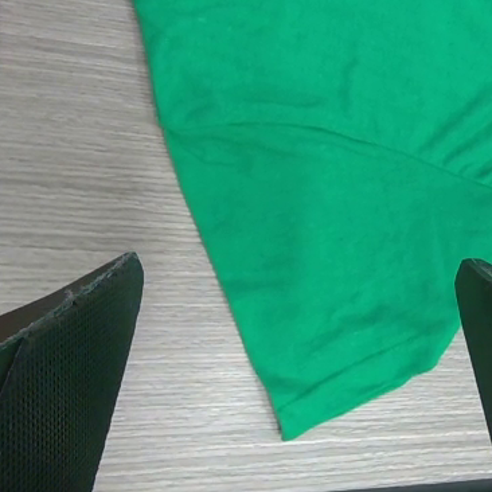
Distance the end effector must still advance to draw level with the green cloth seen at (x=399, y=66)? A rough figure will do. 7 inches.
Please check if the fingers are aligned to the green cloth within 2 inches. Reply YES or NO. NO.
